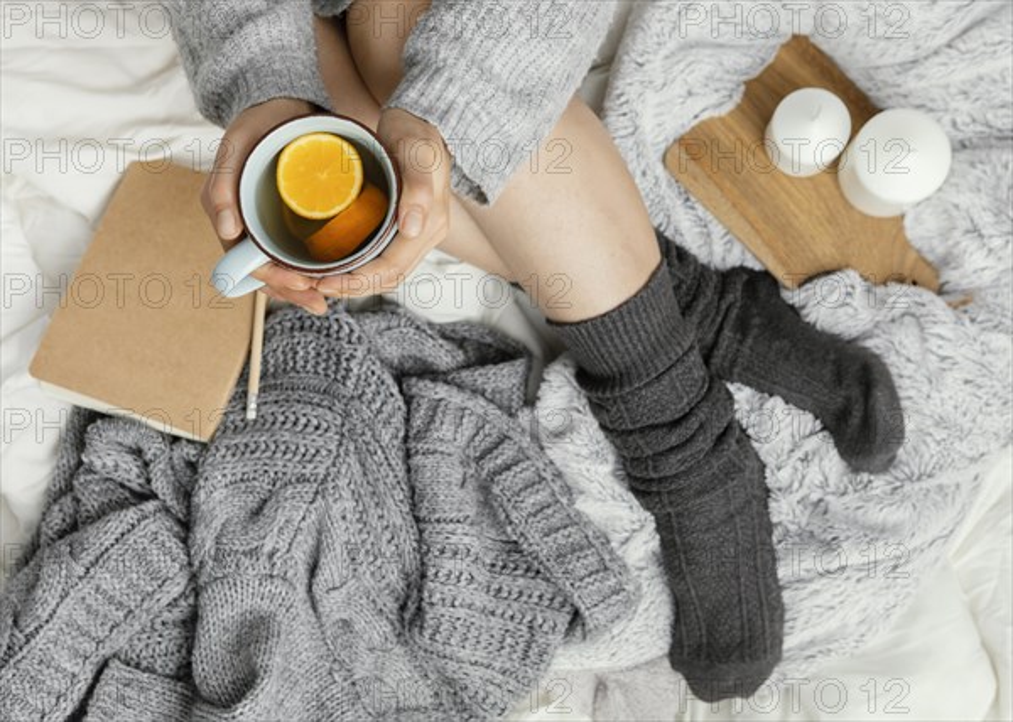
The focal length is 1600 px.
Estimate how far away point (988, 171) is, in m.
1.280
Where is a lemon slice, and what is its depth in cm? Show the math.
Pixel: (319, 176)
Edges: (289, 208), (350, 144)
Span in the image = √((350 - 289)² + (208 - 144)²) = 88 px
Actual span ≈ 5.2 cm
Depth = focal length × actual span / span in the image = 1600 × 5.2 / 88 = 94.5 cm
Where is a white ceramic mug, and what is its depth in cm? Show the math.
Pixel: (272, 206)
Edges: (215, 287), (375, 135)
Span in the image = √((375 - 215)² + (287 - 135)²) = 221 px
Actual span ≈ 13.2 cm
Depth = focal length × actual span / span in the image = 1600 × 13.2 / 221 = 95.6 cm
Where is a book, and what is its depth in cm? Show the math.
Pixel: (147, 312)
Edges: (144, 420), (157, 164)
Span in the image = √((157 - 144)² + (420 - 164)²) = 256 px
Actual span ≈ 20.0 cm
Depth = focal length × actual span / span in the image = 1600 × 20.0 / 256 = 125.0 cm
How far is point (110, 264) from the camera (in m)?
1.249
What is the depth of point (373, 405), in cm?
127.7
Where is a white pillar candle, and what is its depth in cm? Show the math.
Pixel: (895, 162)
Edges: (848, 201), (939, 125)
Span in the image = √((939 - 848)² + (201 - 125)²) = 119 px
Actual span ≈ 9.2 cm
Depth = focal length × actual span / span in the image = 1600 × 9.2 / 119 = 123.7 cm
